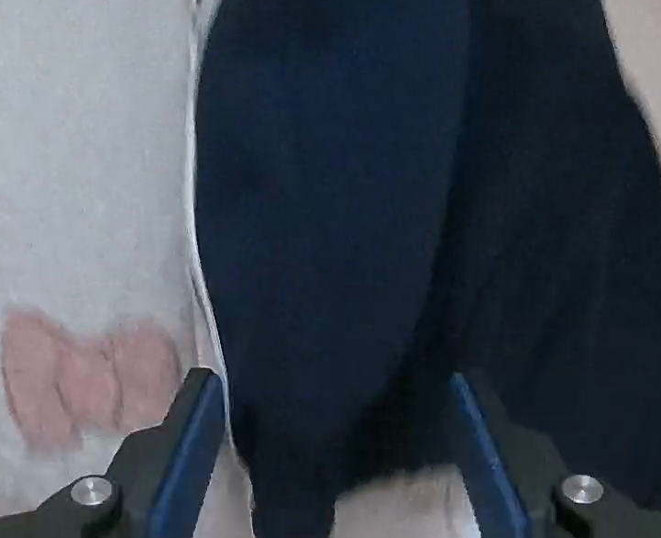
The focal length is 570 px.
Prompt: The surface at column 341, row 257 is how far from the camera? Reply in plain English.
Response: 6.2 inches or so.

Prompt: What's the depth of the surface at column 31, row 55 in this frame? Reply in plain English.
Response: Depth: 6.1 inches.

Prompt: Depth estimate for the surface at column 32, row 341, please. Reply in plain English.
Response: The camera is 5.8 inches from the surface at column 32, row 341.

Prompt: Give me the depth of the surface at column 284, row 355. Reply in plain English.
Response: I'd say 6.0 inches.

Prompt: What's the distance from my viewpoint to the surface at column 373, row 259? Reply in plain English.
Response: It's 6.2 inches away.

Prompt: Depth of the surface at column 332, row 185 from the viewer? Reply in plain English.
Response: 6.3 inches, roughly.

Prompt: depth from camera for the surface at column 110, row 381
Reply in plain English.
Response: The camera is 6.3 inches from the surface at column 110, row 381.

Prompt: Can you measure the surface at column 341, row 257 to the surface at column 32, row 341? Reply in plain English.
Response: Approximately 3.7 inches.

